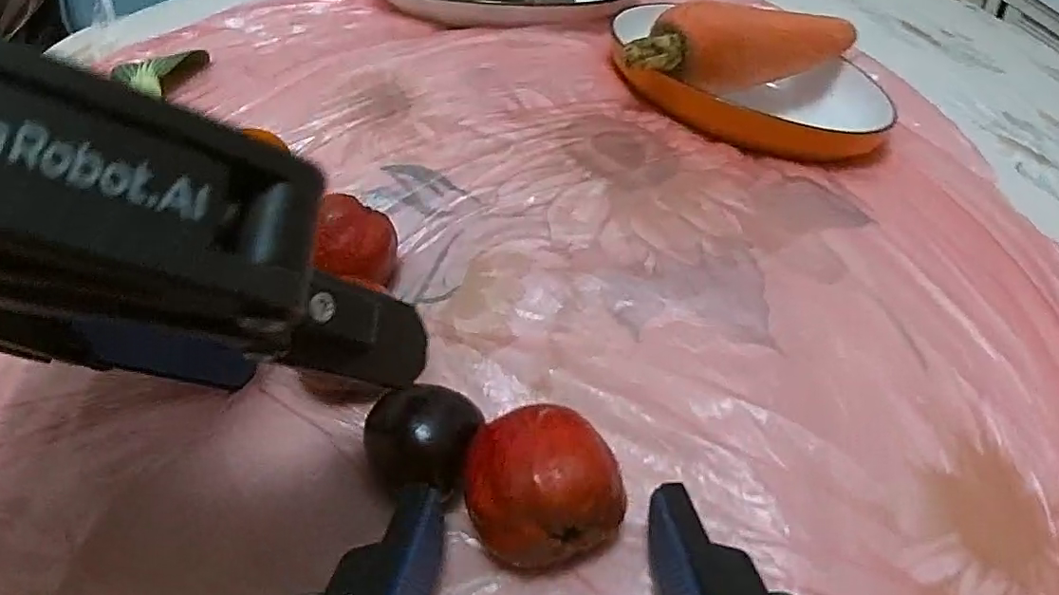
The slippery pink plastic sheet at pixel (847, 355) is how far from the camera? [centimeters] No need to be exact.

17cm from the camera.

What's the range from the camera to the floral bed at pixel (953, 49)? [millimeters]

It's 479mm away.

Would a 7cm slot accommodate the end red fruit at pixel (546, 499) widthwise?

Yes.

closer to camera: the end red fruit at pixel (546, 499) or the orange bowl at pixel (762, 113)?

The end red fruit sits closer.

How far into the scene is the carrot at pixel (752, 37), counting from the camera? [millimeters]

Approximately 255mm.

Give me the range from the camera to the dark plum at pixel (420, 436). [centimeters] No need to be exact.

I'd say 13cm.

